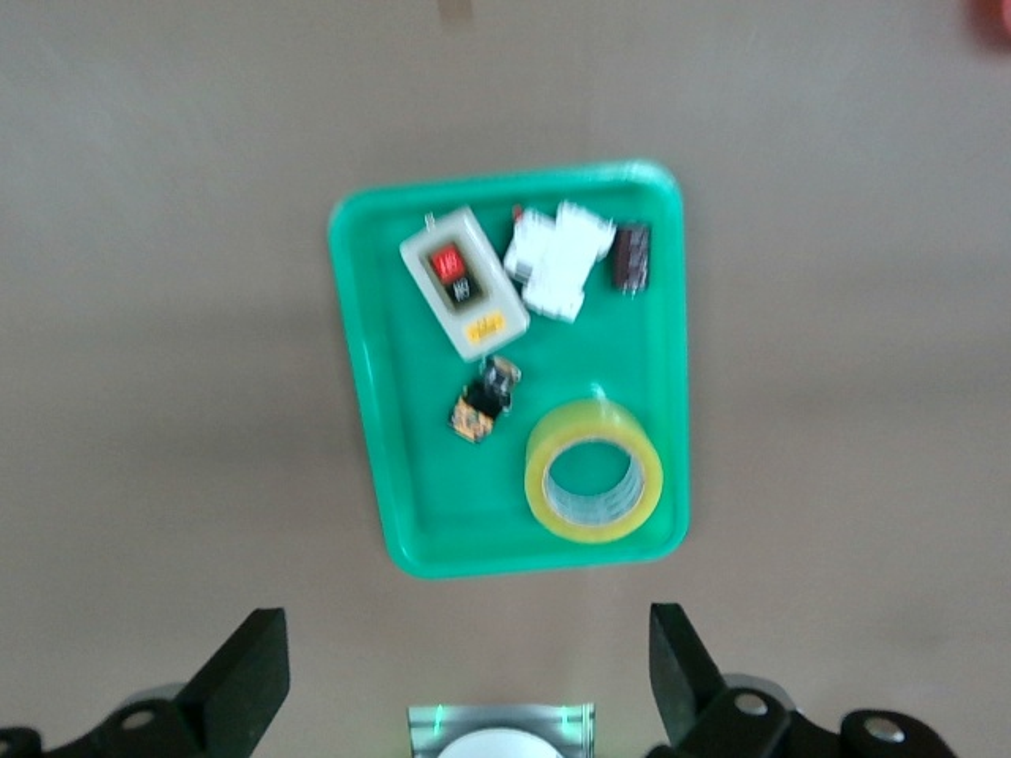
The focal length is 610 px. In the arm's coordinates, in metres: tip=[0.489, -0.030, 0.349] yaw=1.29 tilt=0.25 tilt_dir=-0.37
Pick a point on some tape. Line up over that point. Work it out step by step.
Tape: at (594, 474)
Where the gripper would land: (503, 334)
Gap right in the image ≈ 0.075 m
Gap up in the image ≈ -0.141 m
Image right, in the arm's axes = (cos(yaw), sin(yaw)) = (cos(1.29), sin(1.29)) = (0.277, 0.961)
Image up, in the arm's axes = (-sin(yaw), cos(yaw)) = (-0.961, 0.277)
Move = gap right × image right + gap up × image up = 0.075 × (0.277, 0.961) + (-0.141) × (-0.961, 0.277) = (0.156, 0.033) m
New position = tip + move = (0.489, -0.030) + (0.156, 0.033) = (0.645, 0.003) m
Length of the move = √(0.156² + 0.033²) = 0.159 m
Lined up already (within 0.02 m)? 0.159 ≥ 0.02, so no
